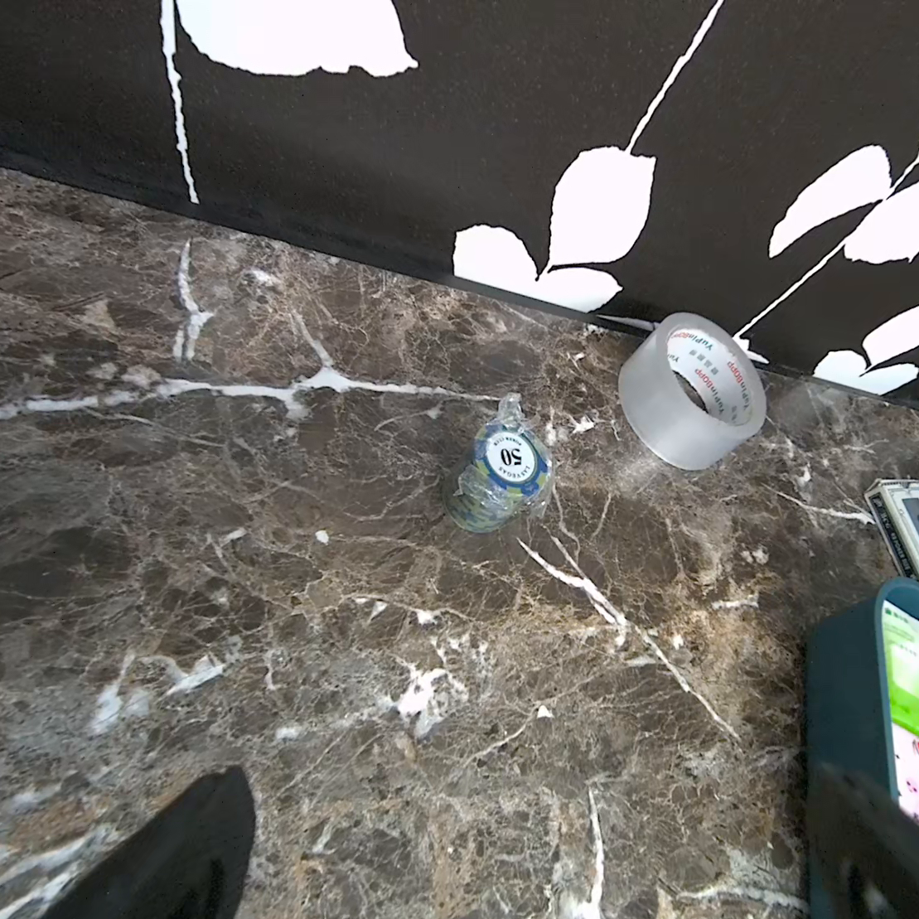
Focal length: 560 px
[request] Would a 130 mm slot accommodate the translucent grey tape roll widthwise?
[reply] Yes
[request] What's the z-distance of the translucent grey tape roll from the camera?
[reply] 427 mm
